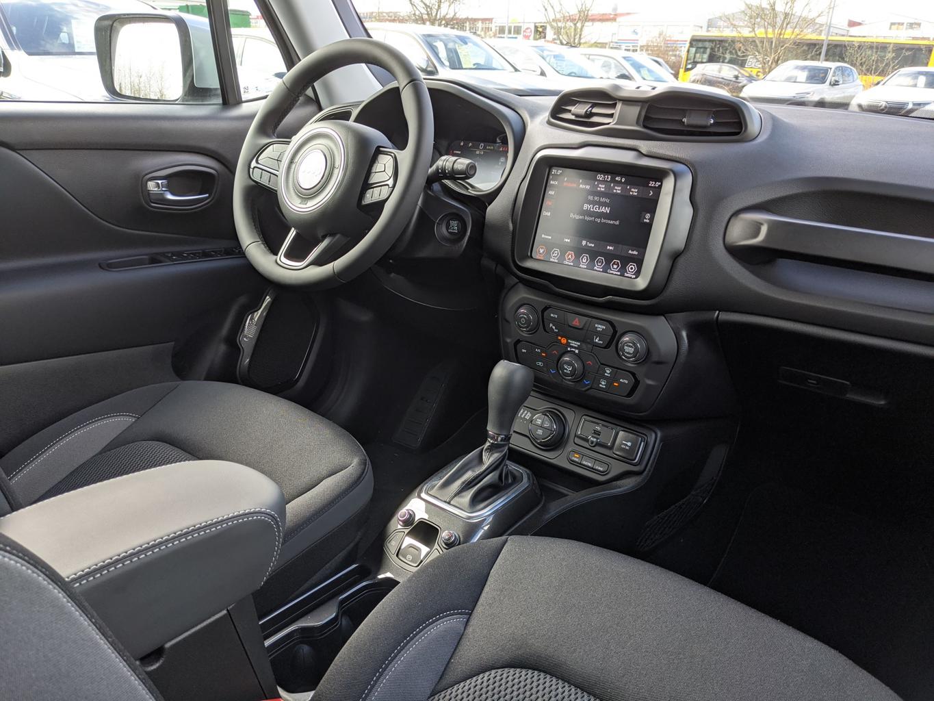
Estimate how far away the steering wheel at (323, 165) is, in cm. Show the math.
Edges: (334, 42), (334, 286)
Physical span ~ 35.9 cm
Apparent span = 286 - 42 = 244 px
Focal length ~ 730 px
Depth = focal length * physical span / apparent span = 730 * 35.9 / 244 = 107.4 cm
